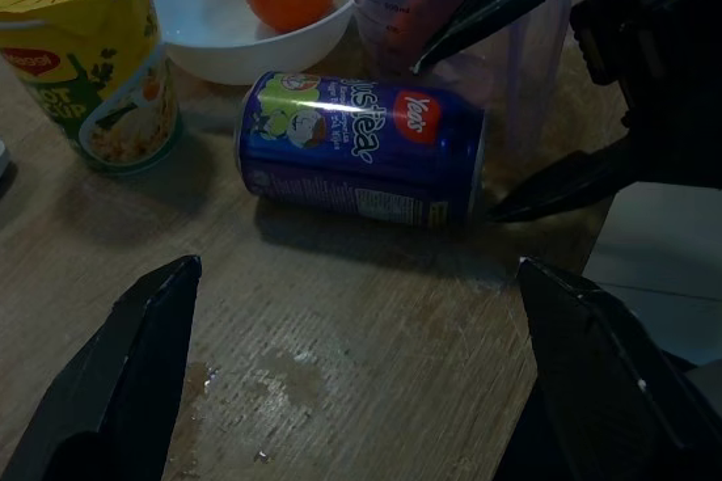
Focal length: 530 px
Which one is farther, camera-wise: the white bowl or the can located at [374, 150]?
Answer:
the white bowl
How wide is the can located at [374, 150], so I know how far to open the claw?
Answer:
roughly 6.3 cm
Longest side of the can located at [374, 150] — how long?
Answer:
roughly 11.6 cm
